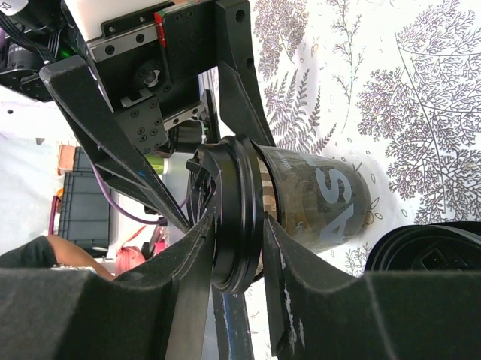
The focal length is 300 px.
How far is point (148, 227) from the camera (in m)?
1.165
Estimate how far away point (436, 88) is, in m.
0.167
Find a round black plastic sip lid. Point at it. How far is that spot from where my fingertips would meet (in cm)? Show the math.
Where the fingertips would meet: at (238, 221), depth ≈ 14.9 cm
Round black plastic sip lid: at (224, 179), depth ≈ 14.0 cm
Forward = object depth − fingertip depth = 14.0 − 14.9 = -0.9 cm
Right of the fingertips ≈ -0.6 cm
Down from the fingertips ≈ -2.1 cm
Straight-line distance = √(forward² + right² + down²) = √((-0.9)² + (-0.6)² + (-2.1)²) = 2.4 cm
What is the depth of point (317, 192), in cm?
17.1
